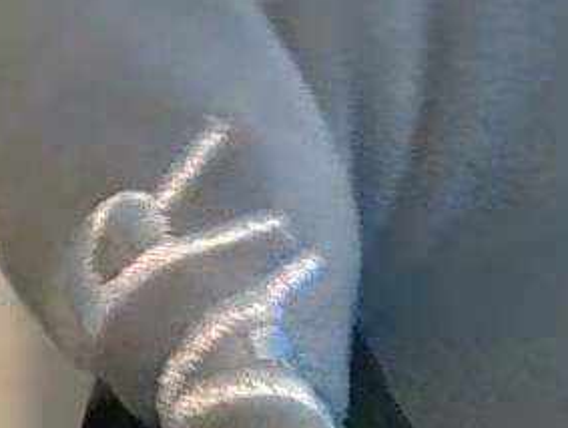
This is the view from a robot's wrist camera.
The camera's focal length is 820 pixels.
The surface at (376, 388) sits 0.071 m from the camera.
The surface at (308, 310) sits 0.068 m from the camera.
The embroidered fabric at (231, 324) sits 0.064 m from the camera.
